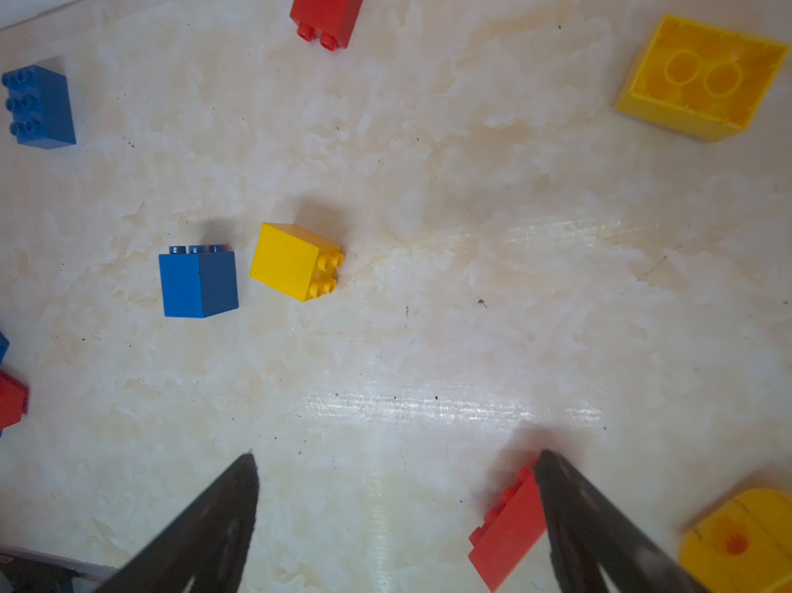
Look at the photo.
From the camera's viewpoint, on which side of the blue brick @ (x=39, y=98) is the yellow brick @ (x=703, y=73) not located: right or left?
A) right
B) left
B)
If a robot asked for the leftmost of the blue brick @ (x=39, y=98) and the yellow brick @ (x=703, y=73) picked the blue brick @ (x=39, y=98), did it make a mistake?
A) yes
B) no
B)
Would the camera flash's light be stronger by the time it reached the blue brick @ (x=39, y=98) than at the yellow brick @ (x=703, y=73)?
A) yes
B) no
B)
